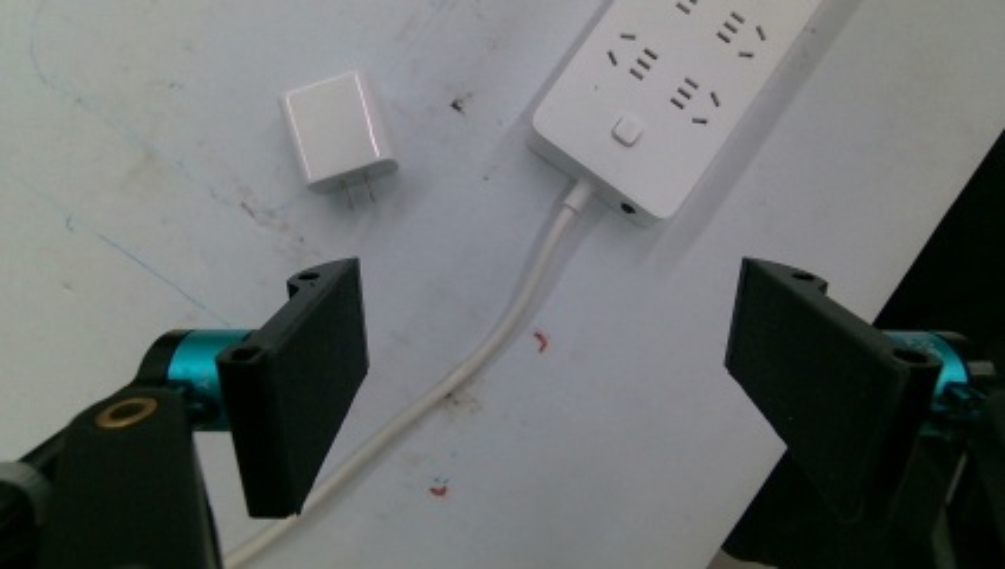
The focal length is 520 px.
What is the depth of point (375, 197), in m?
0.275
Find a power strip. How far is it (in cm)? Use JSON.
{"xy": [660, 81], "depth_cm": 25.3}
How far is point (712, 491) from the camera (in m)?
0.273
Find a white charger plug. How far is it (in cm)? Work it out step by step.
Location: (330, 110)
Opposite edges: (322, 81), (353, 180)
Size in the image = √((353 − 322)² + (180 − 81)²) = 104 px
Physical size ≈ 5.1 cm
Distance from the camera = focal length × physical size / size in the image = 520 × 5.1 / 104 = 25.5 cm
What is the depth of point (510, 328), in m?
0.270
